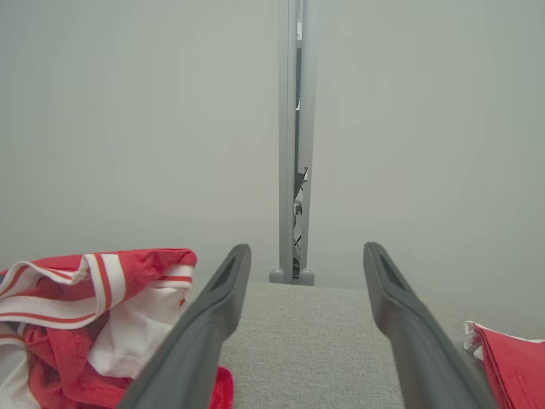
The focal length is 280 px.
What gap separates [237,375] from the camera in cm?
24.3

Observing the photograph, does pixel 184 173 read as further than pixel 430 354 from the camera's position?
Yes

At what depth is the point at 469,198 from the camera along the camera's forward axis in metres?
0.576

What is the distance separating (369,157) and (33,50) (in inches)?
30.03

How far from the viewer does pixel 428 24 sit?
20.49 inches

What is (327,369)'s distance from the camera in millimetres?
246

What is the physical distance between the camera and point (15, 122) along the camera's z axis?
716 mm

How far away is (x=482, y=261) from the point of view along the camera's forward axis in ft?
1.973

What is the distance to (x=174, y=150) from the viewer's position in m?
0.672

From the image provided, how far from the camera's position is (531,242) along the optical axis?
56.7cm

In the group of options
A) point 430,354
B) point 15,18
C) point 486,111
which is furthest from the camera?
point 15,18

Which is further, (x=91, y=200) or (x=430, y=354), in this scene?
(x=91, y=200)

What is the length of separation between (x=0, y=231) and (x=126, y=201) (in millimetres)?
401

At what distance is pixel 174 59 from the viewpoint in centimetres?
62.1

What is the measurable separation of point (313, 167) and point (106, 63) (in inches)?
19.29

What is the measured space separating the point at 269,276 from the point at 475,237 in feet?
1.650

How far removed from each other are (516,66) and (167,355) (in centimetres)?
72.9

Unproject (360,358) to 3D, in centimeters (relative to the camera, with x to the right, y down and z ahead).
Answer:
(8.7, 15.3, 25.8)

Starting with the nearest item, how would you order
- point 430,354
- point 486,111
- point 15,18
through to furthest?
point 430,354
point 486,111
point 15,18

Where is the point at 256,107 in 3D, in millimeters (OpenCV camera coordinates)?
(-31, -204, 616)

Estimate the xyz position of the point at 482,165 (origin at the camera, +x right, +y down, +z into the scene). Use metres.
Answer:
(0.447, -0.085, 0.555)

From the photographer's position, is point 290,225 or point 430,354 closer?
point 430,354

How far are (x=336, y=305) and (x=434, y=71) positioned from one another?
496mm
